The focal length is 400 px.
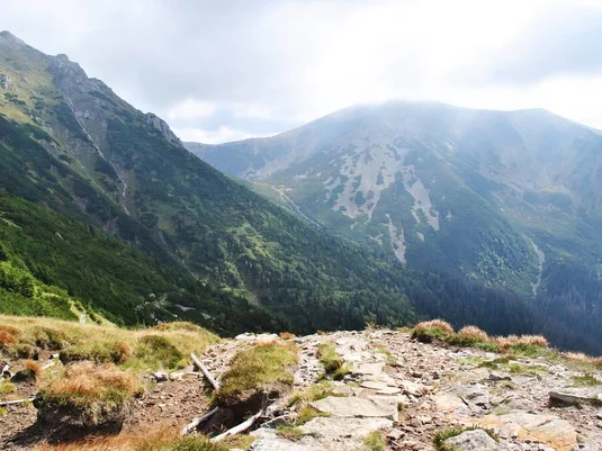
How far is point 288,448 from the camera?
8.96 meters

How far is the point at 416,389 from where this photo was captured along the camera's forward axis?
1361 centimetres

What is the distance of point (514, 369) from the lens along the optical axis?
15653 mm

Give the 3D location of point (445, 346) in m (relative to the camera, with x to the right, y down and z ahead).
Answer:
(7.79, 6.58, 21.48)

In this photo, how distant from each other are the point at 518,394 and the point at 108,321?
188 ft

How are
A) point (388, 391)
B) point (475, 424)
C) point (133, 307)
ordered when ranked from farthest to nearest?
point (133, 307) > point (388, 391) > point (475, 424)

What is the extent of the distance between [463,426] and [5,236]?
79.7 meters

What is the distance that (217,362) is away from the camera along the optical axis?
2001cm

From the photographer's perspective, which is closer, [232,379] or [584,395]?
[584,395]

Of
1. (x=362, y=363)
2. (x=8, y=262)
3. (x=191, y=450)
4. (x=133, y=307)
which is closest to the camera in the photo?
(x=191, y=450)

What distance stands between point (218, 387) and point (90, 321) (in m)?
42.8

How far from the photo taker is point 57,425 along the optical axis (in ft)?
38.3

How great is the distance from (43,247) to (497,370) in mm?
82761

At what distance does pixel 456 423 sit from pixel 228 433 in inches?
242

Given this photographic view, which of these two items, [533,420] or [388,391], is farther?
[388,391]

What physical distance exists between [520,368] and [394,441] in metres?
9.03

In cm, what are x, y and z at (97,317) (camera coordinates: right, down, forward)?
(-2653, 1206, 5272)

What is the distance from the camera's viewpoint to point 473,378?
15.1 m

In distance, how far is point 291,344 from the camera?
21868 millimetres

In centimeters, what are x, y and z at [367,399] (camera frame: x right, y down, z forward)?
(209, 547, 1251)

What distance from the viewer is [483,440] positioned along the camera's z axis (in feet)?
29.9

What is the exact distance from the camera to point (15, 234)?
74053mm

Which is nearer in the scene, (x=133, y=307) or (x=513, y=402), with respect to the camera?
(x=513, y=402)
